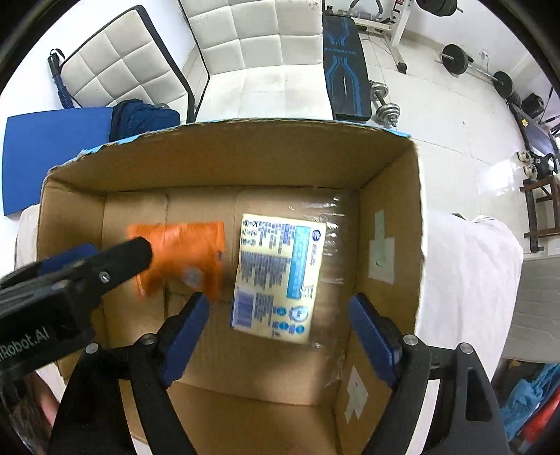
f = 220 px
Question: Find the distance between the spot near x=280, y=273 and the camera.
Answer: Around 168 millimetres.

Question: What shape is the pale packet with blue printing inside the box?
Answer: It is rectangular.

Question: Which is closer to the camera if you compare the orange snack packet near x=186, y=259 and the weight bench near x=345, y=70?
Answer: The closer one is the orange snack packet.

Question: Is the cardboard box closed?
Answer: No, it's open.

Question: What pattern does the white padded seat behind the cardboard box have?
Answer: It has a grid of stitched, quilted squares.

